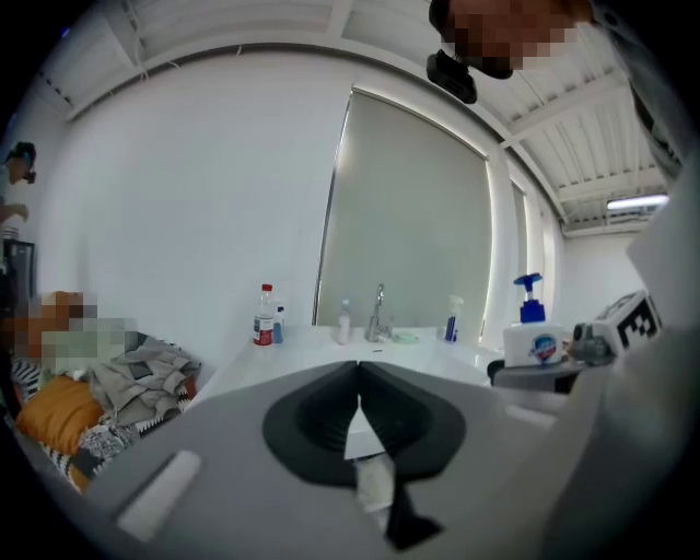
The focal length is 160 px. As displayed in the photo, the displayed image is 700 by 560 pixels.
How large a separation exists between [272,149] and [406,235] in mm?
855

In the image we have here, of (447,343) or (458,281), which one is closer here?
(447,343)

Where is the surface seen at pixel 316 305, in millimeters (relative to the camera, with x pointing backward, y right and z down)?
(-847, -186, 139)

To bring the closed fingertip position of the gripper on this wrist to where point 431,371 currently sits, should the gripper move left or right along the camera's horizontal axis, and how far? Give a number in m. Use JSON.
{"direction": "right", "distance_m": 0.242}

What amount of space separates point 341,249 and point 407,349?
0.58m

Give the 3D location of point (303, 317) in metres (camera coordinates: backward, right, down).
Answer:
(-0.667, -0.204, 0.162)

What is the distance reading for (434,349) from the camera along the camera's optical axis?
2.091 feet

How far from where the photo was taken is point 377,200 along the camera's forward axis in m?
0.91

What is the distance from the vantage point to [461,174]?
109.0cm

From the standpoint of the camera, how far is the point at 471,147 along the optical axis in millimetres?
1121

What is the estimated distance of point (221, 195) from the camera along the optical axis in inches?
22.00

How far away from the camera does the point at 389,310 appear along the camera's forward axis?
0.95 meters

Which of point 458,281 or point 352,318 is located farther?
point 458,281

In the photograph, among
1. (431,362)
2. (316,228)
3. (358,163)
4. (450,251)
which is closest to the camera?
(431,362)

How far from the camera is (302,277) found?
0.66 metres

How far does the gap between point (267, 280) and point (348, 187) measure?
26.01 inches

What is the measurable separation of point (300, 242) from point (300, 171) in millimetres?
334

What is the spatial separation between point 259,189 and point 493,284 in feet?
5.92

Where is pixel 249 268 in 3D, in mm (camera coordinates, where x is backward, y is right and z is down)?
(-607, -416, -44)

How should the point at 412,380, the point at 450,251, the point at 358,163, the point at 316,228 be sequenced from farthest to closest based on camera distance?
the point at 450,251 > the point at 358,163 > the point at 316,228 > the point at 412,380

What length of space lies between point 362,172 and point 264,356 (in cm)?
102.6

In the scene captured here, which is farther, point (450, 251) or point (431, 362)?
point (450, 251)

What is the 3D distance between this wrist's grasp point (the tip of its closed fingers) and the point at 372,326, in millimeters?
587

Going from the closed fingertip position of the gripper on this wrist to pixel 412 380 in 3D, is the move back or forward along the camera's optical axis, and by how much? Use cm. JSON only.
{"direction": "back", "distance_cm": 4.0}

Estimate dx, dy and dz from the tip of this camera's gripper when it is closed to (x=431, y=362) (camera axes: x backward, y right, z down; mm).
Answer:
(-405, 274, 243)

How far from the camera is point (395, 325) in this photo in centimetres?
96.7

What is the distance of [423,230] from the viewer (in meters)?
0.99
